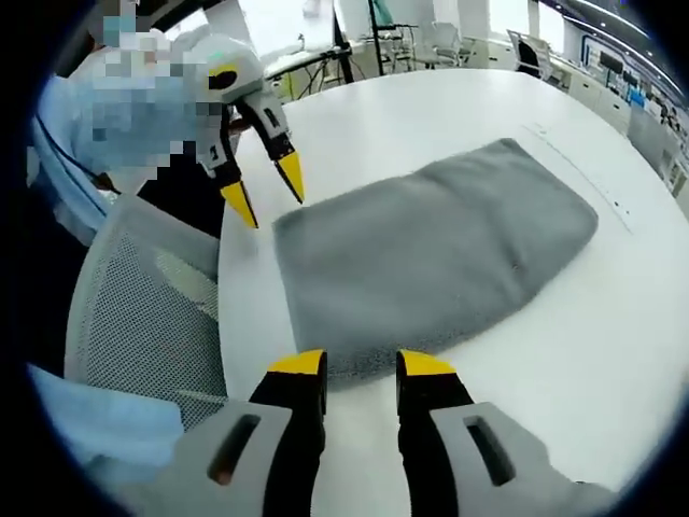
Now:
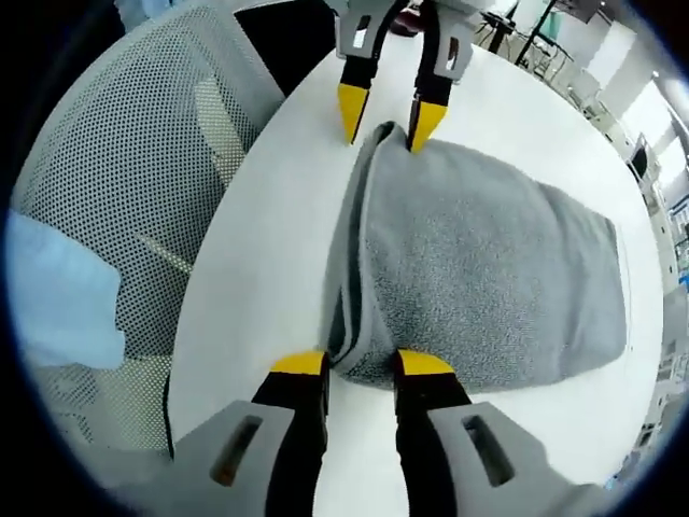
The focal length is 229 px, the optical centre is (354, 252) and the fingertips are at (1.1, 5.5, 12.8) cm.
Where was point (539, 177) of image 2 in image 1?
[417, 165]
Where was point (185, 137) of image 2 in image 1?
[173, 300]
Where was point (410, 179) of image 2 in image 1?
[307, 245]
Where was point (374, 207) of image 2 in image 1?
[294, 285]
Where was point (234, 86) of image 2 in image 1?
[182, 251]
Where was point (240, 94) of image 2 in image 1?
[189, 254]
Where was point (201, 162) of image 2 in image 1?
[191, 312]
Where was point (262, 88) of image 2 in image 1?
[200, 245]
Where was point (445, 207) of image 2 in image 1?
[340, 250]
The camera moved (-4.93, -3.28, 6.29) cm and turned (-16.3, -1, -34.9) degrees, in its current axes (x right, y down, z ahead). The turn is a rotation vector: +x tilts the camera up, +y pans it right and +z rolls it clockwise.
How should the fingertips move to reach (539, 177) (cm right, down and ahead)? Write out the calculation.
In image 1: (417, 165)
Lens distortion: too large to triangulate
Estimated depth ≈ 18.2 cm
Right of the camera ≈ 20.8 cm
Down from the camera ≈ -8.4 cm
Offset = (right, down, depth) − fingertips = (20.8, -8.4, 18.2) − (1.1, 5.5, 12.8) = (19.7, -13.9, 5.4) cm
Would the fingertips close on that exact spot? no
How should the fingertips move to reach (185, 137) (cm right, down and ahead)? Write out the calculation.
In image 1: (173, 300)
Lens distortion: too large to triangulate
Estimated depth ≈ 13.3 cm
Right of the camera ≈ -14.1 cm
Down from the camera ≈ -9.6 cm
Offset = (right, down, depth) − fingertips = (-14.1, -9.6, 13.3) − (1.1, 5.5, 12.8) = (-15.2, -15.1, 0.5) cm
Would the fingertips close on that exact spot? no
